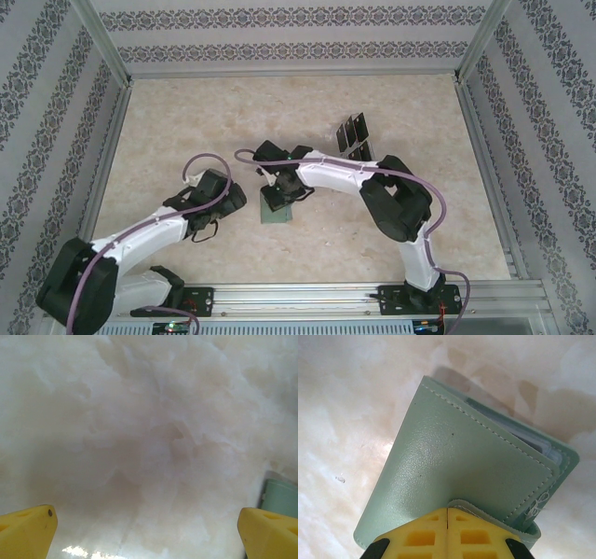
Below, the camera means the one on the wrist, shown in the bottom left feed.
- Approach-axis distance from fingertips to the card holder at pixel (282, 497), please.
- 4.6 centimeters.
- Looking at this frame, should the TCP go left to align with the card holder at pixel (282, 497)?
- No.
